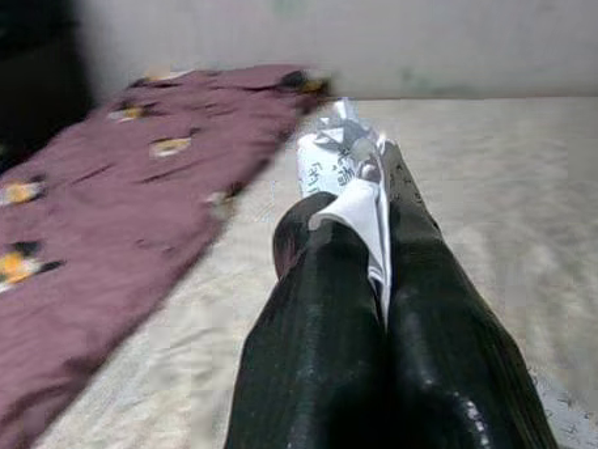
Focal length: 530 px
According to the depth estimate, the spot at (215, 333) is 27.5 inches from the camera.
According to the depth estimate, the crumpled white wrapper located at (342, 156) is 4.2 inches from the camera.
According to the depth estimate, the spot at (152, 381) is 25.5 inches from the camera.
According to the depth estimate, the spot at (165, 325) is 28.7 inches from the camera.
